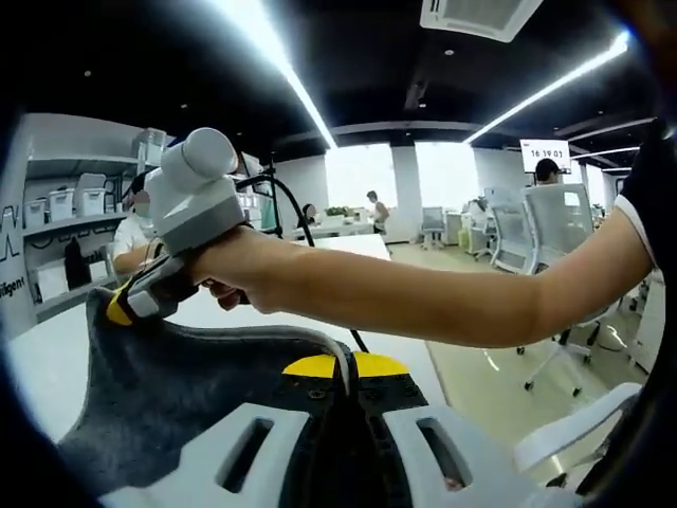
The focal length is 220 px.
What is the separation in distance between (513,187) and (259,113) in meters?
6.472

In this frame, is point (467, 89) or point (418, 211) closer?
point (467, 89)

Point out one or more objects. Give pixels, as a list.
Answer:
- grey towel [180,397]

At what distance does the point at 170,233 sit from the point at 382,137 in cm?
582.3

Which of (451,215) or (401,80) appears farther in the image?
(451,215)

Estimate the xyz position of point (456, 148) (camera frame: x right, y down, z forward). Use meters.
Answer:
(2.989, -2.752, 4.972)

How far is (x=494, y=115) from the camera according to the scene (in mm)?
3616

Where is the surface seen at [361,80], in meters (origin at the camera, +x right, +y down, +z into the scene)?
(0.297, -2.827, 2.923)

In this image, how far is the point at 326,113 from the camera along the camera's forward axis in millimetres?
3960

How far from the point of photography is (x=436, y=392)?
173 millimetres

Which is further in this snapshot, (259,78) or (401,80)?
(401,80)

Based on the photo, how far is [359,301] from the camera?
127mm

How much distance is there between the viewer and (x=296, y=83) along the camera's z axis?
214.5 centimetres

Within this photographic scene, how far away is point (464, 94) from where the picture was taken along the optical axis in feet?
10.142

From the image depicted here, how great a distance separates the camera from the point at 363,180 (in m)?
5.280

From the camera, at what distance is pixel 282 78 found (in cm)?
228.8

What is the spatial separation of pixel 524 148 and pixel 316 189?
15.017 ft

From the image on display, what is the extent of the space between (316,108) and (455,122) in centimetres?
351.0
